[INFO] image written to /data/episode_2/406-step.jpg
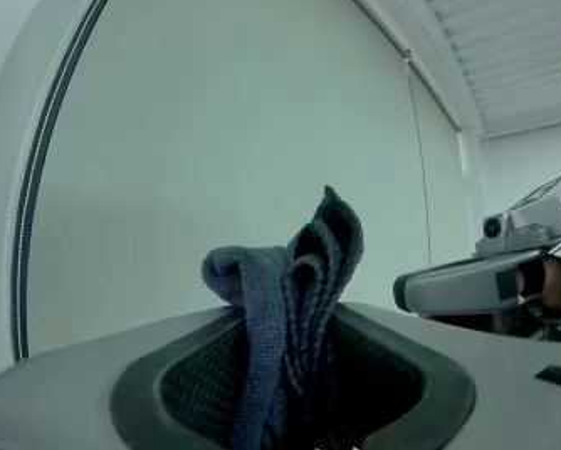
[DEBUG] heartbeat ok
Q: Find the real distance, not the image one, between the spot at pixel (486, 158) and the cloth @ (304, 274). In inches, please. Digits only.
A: 159.2
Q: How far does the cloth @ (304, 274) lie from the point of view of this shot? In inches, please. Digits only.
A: 4.0
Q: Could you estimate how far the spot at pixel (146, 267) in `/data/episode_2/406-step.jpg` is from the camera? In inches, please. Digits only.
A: 17.8
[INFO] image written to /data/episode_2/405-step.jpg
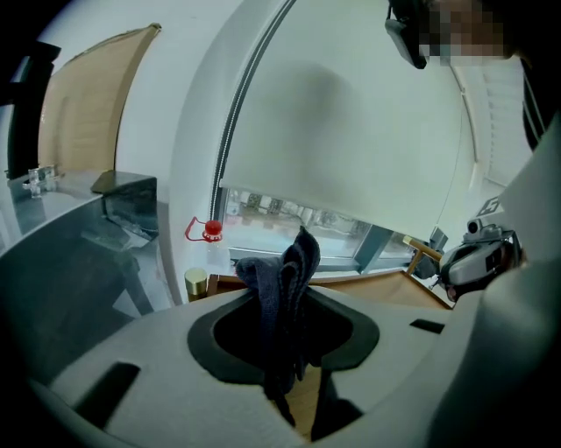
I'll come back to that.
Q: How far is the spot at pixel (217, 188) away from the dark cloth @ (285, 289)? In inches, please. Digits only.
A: 14.4
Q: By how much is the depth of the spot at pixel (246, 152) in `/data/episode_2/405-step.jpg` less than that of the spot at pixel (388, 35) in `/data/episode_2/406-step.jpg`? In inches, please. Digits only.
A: 42.4
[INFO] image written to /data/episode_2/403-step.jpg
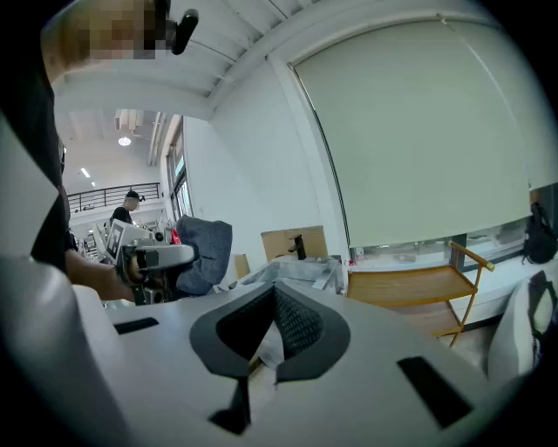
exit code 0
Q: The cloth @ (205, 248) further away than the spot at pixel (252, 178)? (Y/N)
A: N.
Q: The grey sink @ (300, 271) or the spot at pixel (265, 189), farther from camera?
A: spot at pixel (265, 189)
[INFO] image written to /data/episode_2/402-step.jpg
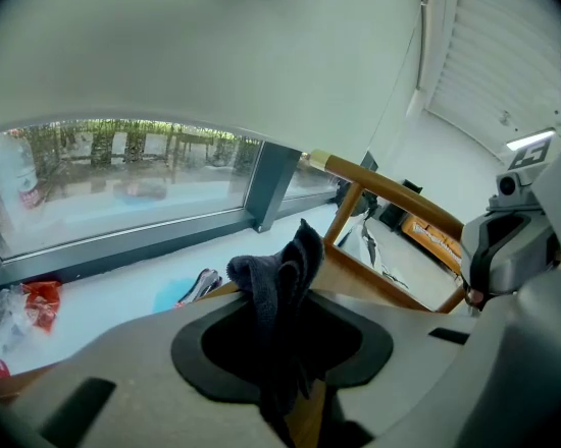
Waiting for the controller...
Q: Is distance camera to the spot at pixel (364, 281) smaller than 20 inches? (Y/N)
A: Y.
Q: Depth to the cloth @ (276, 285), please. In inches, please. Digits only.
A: 3.7
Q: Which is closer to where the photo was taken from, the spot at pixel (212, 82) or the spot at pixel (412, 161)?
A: spot at pixel (212, 82)
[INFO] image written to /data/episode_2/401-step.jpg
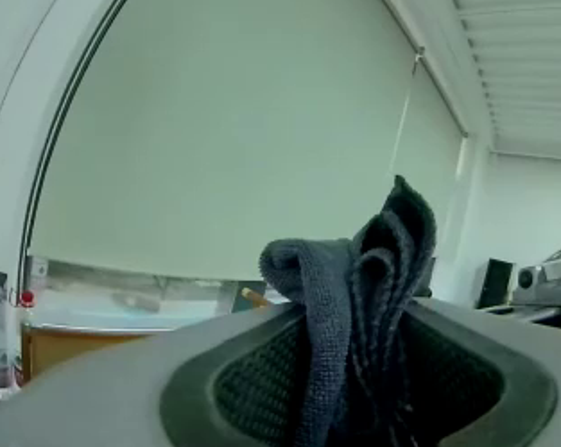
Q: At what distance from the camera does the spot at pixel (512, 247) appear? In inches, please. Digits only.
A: 104.8
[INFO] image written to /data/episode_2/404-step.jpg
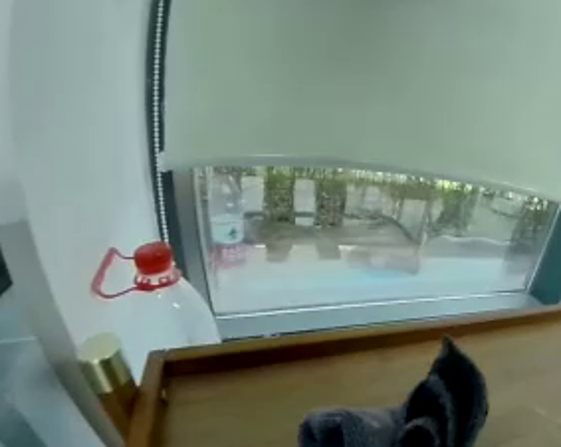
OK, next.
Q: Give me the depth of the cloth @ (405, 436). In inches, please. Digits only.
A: 2.6
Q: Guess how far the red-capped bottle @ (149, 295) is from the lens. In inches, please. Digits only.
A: 10.4
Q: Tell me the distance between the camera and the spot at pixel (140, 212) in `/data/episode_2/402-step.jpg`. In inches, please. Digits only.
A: 15.5
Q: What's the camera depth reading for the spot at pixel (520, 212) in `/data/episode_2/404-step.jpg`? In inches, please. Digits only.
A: 26.6
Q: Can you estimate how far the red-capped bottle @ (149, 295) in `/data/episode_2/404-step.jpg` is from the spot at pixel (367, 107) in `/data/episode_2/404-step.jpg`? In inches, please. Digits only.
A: 12.5
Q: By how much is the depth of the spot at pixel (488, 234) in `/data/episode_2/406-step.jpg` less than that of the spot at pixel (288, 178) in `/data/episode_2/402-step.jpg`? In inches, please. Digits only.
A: 14.6
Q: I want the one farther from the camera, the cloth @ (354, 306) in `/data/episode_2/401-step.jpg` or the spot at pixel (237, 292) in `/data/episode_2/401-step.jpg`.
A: spot at pixel (237, 292) in `/data/episode_2/401-step.jpg`
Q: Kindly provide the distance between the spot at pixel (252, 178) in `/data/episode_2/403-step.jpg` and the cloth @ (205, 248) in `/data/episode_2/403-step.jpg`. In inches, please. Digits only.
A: 46.3
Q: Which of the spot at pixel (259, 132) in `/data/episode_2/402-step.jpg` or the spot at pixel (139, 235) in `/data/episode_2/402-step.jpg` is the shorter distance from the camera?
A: spot at pixel (259, 132) in `/data/episode_2/402-step.jpg`
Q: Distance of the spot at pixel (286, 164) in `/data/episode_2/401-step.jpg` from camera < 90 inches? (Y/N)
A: Y.
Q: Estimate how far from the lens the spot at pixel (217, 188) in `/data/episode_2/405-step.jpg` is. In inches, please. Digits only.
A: 14.3
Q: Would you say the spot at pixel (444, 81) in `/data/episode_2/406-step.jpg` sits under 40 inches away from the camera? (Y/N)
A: N.
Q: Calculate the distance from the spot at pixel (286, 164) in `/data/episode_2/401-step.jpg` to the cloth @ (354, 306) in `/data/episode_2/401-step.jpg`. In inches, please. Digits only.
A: 45.6
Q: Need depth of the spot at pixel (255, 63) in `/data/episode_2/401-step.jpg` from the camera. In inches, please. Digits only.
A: 39.0
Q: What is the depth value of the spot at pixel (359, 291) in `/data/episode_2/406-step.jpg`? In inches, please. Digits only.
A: 35.4
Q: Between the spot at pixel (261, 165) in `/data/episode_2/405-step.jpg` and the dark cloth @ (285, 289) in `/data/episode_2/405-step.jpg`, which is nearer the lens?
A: dark cloth @ (285, 289) in `/data/episode_2/405-step.jpg`
